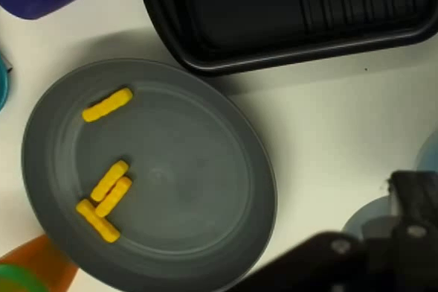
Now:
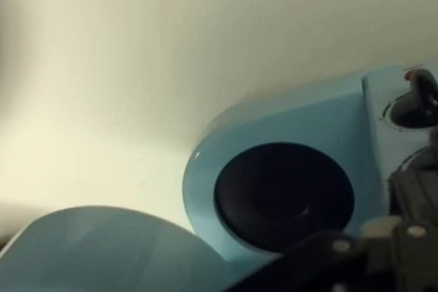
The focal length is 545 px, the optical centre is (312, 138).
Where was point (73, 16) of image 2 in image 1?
[318, 122]
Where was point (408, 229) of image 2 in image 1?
on the gripper
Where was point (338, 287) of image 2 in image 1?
on the gripper
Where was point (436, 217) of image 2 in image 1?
on the gripper
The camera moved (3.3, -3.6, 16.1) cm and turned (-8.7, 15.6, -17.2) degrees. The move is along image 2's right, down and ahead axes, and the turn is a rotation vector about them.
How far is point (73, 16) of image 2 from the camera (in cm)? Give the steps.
In image 1: (318, 122)
Lens distortion: small
With the camera's turn undone = (318, 122) rotated by (8.7, -15.6, 17.2) degrees = (185, 17)
Shift in x = 185 - 73 = 112 px
Pixels from centre = 185 - 312 = -127 px
Depth = (focal length * move right - pixels from centre * move ahead) / shift = (545 * 3.3 - (-127) * 16.1) / 112 = (1798.5 - (-2044.7)) / 112 = 3843.2 / 112 = 34.3 cm
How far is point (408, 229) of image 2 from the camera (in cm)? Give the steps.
In image 1: it moves with the camera, so can't triangulate
Depth: about 12.8 cm
